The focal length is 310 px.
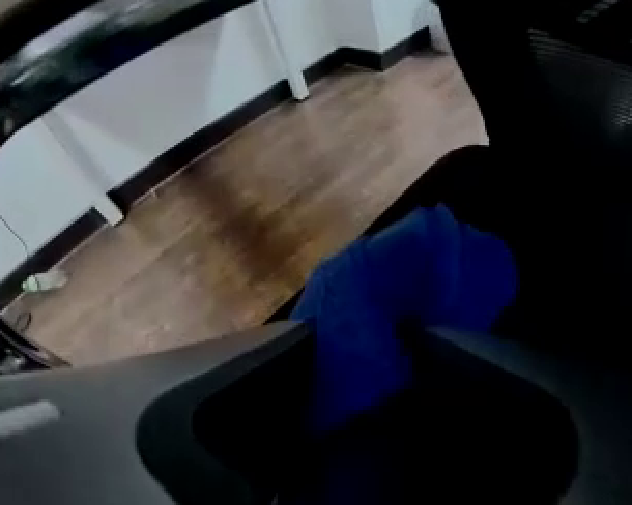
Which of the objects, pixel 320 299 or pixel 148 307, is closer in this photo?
pixel 320 299

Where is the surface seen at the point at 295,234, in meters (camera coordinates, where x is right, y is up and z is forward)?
(-0.056, 0.046, 0.855)

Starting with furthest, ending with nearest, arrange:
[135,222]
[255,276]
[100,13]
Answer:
[135,222]
[255,276]
[100,13]

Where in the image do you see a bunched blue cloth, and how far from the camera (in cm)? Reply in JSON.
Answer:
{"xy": [403, 274], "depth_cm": 10.7}

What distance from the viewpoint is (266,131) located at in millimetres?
1184

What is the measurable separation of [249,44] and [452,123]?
843 millimetres

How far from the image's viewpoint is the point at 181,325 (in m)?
0.804

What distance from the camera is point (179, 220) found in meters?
1.028

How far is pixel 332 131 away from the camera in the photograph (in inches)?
42.37

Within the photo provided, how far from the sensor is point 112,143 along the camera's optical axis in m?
0.995

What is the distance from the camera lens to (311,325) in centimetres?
10.6

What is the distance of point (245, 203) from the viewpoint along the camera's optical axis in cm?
98.2

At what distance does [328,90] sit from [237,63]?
1.371 ft

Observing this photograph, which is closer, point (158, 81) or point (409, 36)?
point (158, 81)

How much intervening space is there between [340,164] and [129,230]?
78.9 centimetres

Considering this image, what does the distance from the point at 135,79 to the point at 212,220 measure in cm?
55.8

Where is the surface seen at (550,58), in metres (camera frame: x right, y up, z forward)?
(0.134, 0.105, 0.124)

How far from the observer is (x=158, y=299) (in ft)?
2.862
